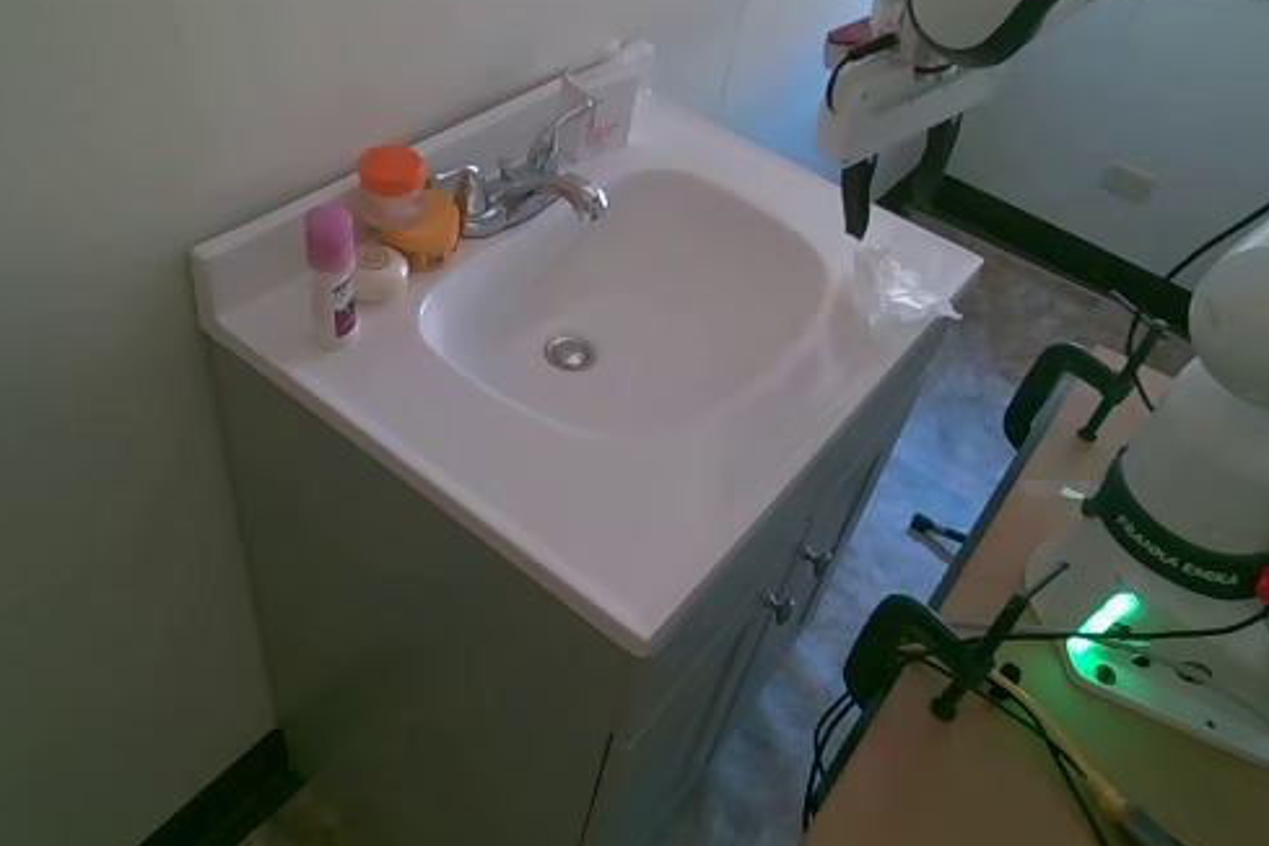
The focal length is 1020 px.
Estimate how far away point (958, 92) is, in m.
0.883
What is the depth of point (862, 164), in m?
0.870
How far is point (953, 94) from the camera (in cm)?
88.1
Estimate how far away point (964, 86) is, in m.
0.884
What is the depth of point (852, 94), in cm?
80.4
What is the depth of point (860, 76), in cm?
80.4
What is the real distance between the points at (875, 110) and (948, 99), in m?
0.092
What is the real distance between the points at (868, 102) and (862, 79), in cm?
2.1
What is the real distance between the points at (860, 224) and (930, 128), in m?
0.109
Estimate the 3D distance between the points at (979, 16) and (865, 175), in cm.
23.2
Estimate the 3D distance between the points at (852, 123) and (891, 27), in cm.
7.9
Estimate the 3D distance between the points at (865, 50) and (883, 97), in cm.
4.5
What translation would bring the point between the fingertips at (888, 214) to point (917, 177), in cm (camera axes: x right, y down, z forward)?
2.9, -3.5, 0.6
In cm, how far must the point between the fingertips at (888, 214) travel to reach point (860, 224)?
5.2
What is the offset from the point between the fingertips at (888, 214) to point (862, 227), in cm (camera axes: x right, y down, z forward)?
-3.3, 1.7, -3.7
